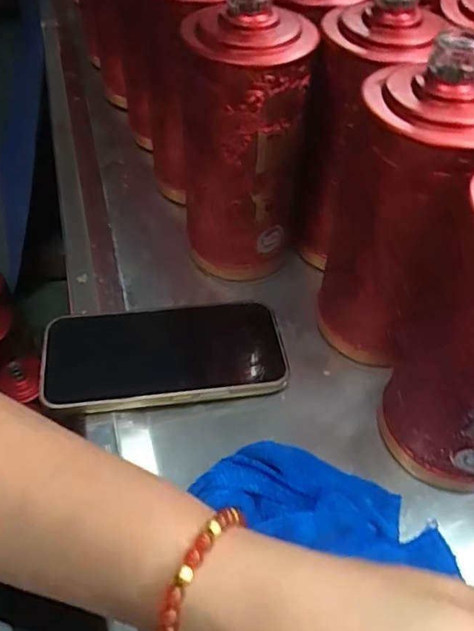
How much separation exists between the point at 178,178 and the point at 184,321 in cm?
13.8

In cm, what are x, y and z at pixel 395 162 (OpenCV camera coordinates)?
(8.1, -7.8, 28.1)

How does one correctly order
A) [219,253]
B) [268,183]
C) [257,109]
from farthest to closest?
[219,253] > [268,183] > [257,109]

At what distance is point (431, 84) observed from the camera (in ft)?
0.92

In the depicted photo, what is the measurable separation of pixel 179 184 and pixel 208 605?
0.37 metres

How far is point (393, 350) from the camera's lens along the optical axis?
355mm

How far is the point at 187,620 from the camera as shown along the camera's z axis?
0.17 metres

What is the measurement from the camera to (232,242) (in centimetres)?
41.4

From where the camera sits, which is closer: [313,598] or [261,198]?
[313,598]

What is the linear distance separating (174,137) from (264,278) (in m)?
0.13

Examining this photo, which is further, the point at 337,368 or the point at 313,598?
the point at 337,368

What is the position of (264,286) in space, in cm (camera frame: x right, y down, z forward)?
(2.2, -2.3, 43.7)

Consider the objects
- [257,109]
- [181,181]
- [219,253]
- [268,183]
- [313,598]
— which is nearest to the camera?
[313,598]

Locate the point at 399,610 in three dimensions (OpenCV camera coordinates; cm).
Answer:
(4.7, 8.6, 16.3)

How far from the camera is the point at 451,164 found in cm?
26.4

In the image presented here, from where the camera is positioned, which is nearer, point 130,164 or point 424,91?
point 424,91

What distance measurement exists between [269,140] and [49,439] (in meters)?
0.23

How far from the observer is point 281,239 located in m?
0.42

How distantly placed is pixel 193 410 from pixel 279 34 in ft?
0.79

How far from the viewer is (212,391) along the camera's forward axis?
0.35 metres

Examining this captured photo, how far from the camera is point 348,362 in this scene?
38.4cm

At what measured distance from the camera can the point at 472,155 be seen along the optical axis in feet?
0.85

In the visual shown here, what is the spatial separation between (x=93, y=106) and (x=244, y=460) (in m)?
0.45
